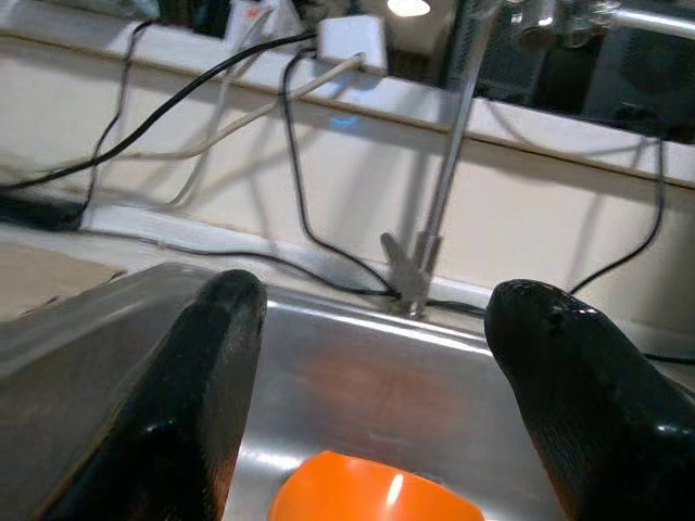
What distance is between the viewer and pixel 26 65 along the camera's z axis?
19.77 inches

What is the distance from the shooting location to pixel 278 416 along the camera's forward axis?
0.435 m

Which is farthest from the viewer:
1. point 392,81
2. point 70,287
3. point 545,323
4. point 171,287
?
point 392,81

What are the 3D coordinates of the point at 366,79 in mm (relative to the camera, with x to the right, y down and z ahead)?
(20, -184, 459)

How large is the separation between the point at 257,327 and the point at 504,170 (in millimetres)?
461

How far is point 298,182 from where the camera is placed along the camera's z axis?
1.390 feet

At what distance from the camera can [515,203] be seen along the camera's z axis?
1.648 feet

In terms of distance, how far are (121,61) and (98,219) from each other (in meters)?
0.185

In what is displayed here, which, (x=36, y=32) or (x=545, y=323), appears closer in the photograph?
(x=545, y=323)

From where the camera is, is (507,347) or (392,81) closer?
(507,347)

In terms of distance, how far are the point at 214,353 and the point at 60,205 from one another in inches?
20.69

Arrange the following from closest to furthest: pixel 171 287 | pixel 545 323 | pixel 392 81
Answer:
pixel 545 323, pixel 171 287, pixel 392 81

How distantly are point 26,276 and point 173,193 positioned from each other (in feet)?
0.685

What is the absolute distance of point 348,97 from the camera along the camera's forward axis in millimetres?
465

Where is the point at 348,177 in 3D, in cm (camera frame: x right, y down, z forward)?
(0.0, -8.9, 51.1)

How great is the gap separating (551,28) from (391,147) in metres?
0.277

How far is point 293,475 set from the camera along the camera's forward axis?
36.6cm

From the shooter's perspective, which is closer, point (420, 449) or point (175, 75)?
point (420, 449)

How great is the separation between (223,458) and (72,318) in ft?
0.905

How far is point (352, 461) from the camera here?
1.299 ft

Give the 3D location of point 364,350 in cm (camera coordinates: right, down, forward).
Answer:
(1.7, 9.6, 43.0)

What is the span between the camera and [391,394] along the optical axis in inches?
17.08

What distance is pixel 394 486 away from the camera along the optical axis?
0.388 m
